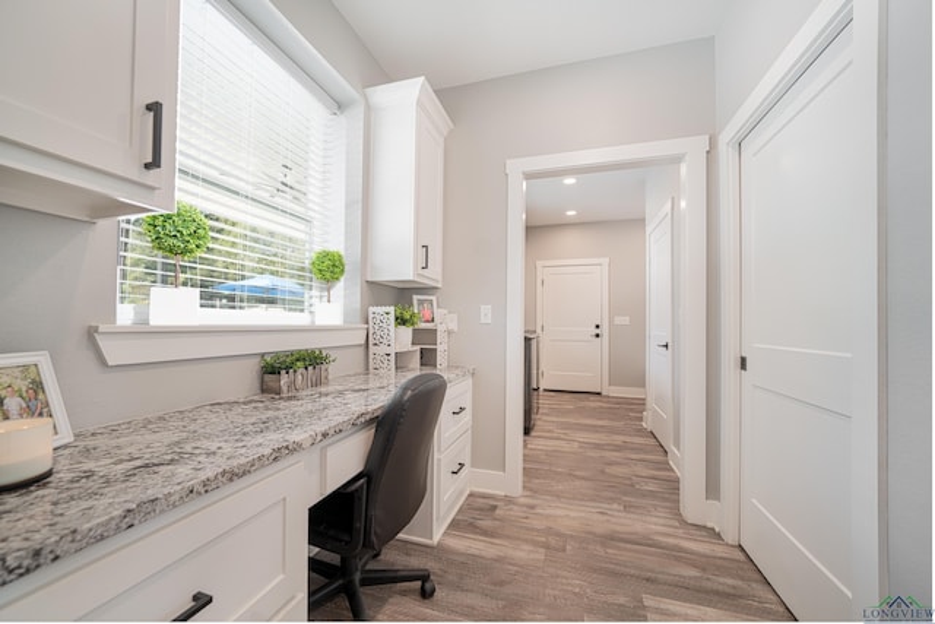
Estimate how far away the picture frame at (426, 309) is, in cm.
235.0
